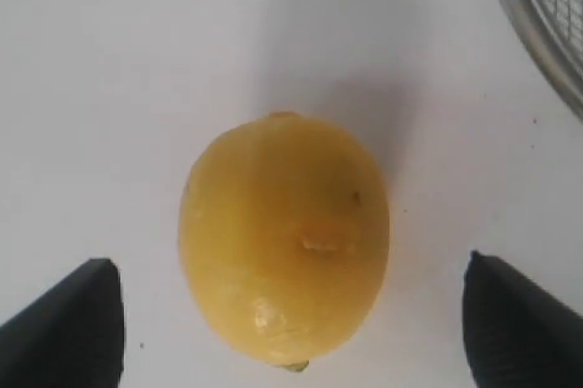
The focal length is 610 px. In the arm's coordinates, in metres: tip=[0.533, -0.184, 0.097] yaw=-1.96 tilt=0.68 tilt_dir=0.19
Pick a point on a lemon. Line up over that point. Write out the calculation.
Lemon: at (285, 236)
Going straight down, the gripper lands at: (350, 290)
Error right in the image ≈ -0.013 m
Error up in the image ≈ 0.013 m
Image right, in the arm's axes = (cos(yaw), sin(yaw)) = (cos(-1.96), sin(-1.96)) = (-0.379, -0.925)
Image up, in the arm's axes = (-sin(yaw), cos(yaw)) = (0.925, -0.379)
Move = error right × image right + error up × image up = -0.013 × (-0.379, -0.925) + 0.013 × (0.925, -0.379) = (0.017, 0.007) m
Target = tip + move = (0.533, -0.184) + (0.017, 0.007) = (0.550, -0.177) m
Distance to move = √(0.017² + 0.007²) = 0.018 m
Lined up already (within 0.02 m)? 0.018 < 0.02, so yes
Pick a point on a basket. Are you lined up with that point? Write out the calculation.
Basket: at (556, 71)
Going straight down, the gripper lands at: (350, 290)
Error right in the image ≈ 0.050 m
Error up in the image ≈ 0.045 m
Image right, in the arm's axes = (cos(yaw), sin(yaw)) = (cos(-1.96), sin(-1.96)) = (-0.379, -0.925)
Image up, in the arm's axes = (-sin(yaw), cos(yaw)) = (0.925, -0.379)
Move = error right × image right + error up × image up = 0.050 × (-0.379, -0.925) + 0.045 × (0.925, -0.379) = (0.023, -0.063) m
Target = tip + move = (0.533, -0.184) + (0.023, -0.063) = (0.556, -0.247) m
Distance to move = √(0.023² + (-0.063)²) = 0.067 m
Lined up (within 0.02 m)? 0.067 ≥ 0.02, so no
